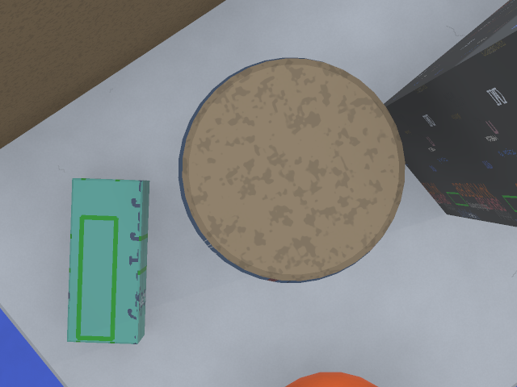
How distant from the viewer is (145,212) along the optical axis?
1.275ft

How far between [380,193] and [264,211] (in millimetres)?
33

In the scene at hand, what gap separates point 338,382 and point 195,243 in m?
0.090

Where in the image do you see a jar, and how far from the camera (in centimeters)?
[291, 170], 24.9 centimeters

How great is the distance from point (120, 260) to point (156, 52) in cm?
9.5

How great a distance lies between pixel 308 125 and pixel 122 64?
165mm

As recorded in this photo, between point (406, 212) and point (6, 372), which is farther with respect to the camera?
point (6, 372)

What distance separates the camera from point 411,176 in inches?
15.72

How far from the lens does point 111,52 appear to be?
358mm

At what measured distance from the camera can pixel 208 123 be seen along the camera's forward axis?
24.8cm

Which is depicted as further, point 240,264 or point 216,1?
point 216,1

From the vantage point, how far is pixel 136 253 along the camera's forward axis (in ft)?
1.231

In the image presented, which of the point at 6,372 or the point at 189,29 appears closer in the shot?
the point at 189,29

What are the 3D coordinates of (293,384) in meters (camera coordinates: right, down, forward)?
(0.015, 0.079, 0.368)

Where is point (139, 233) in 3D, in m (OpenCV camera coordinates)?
(-0.050, 0.017, 0.375)

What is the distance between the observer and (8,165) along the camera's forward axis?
39.9cm

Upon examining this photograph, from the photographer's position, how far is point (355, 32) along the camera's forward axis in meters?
0.398

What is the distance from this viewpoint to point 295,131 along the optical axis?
0.248 meters
